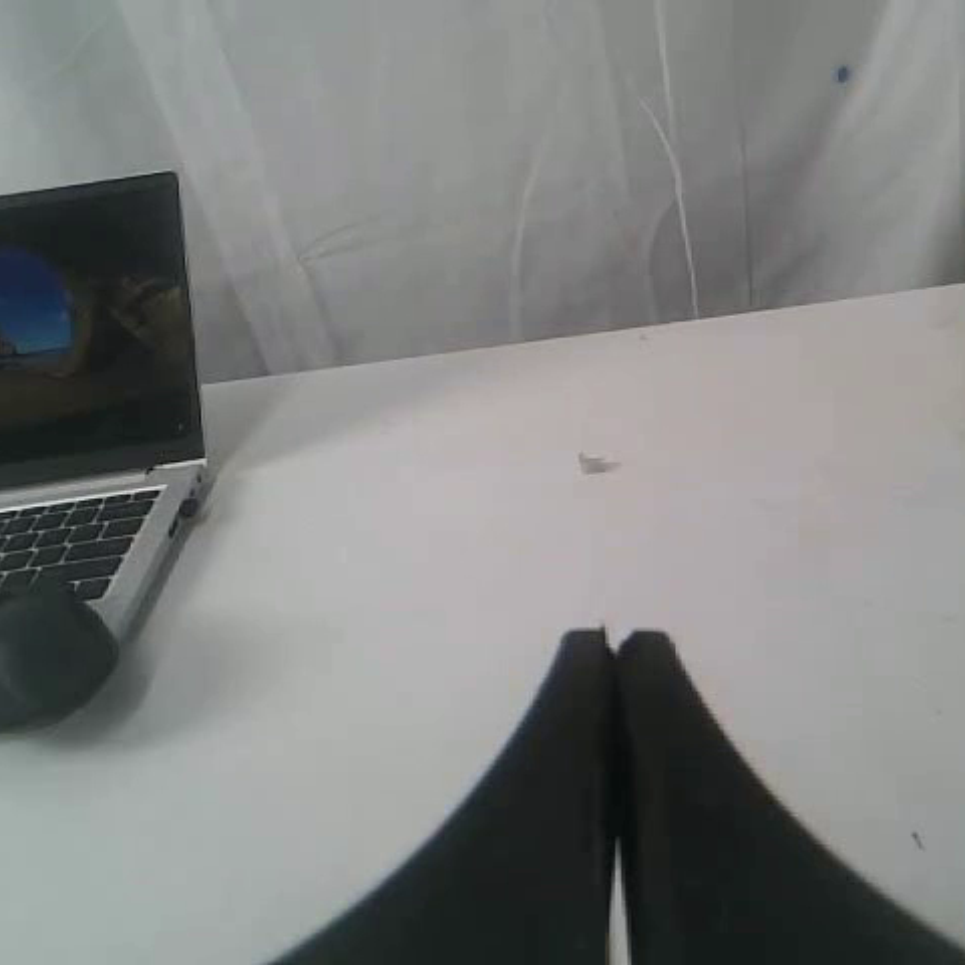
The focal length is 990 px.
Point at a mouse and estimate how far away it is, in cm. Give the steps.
Pixel: (23, 652)
Endpoints: (40, 580), (40, 726)
Size in pixels = 726 - 580 = 146 px
Physical size: about 6.8 cm
Distance from the camera = focal length * physical size / size in pixels = 990 * 6.8 / 146 = 46.1 cm
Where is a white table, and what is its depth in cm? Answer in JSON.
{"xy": [807, 523], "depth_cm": 52.1}
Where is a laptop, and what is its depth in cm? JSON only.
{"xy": [73, 403], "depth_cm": 63.4}
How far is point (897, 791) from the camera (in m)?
0.371
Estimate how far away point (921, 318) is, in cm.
71.3
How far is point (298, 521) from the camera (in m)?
0.585
